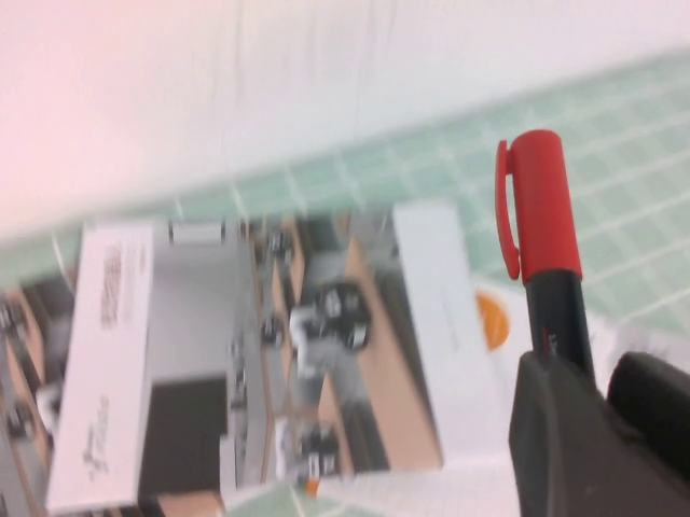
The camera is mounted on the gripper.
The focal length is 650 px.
**Question:** So how far away from us is the point at (649,365) in this picture, in cm? Say it as you would aloud.
**Answer:** Eleven centimetres.

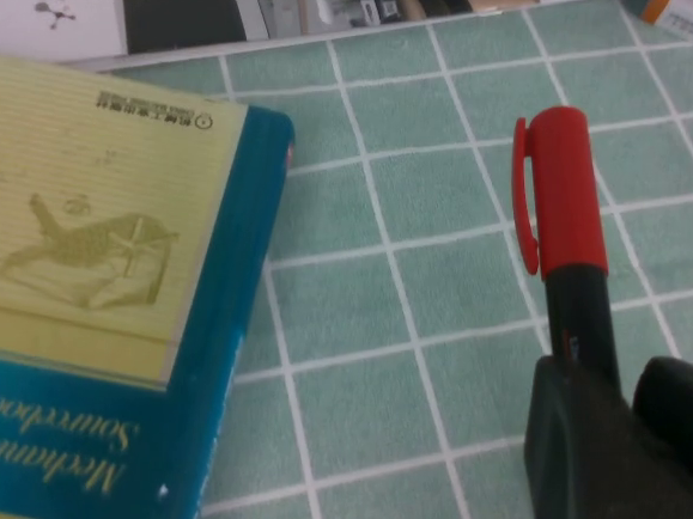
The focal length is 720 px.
**Question:** So how far away from us is the point at (384,133) in this picture, in cm? Say it as you would aloud.
**Answer:** Thirty centimetres.

